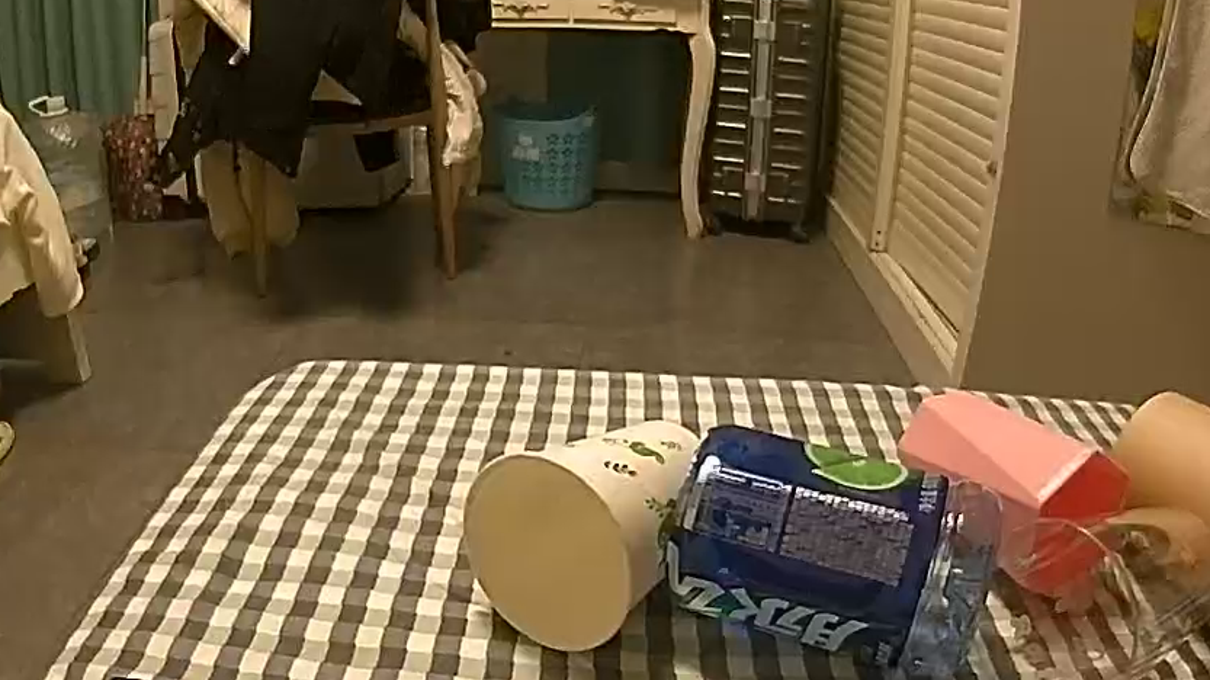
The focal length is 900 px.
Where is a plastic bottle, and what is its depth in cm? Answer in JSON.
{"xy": [819, 545], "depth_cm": 27.7}
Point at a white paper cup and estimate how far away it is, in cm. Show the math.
Pixel: (561, 526)
Edge pixels: (533, 639), (592, 437)
Span in the image = sqrt((592 - 533)^2 + (639 - 437)^2) = 210 px
Actual span: about 7.4 cm
Depth = focal length * actual span / span in the image = 900 * 7.4 / 210 = 31.7 cm
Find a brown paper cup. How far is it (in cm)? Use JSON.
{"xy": [1199, 459], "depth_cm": 29.8}
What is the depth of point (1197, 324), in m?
1.238
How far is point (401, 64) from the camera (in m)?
1.786
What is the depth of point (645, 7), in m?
2.144
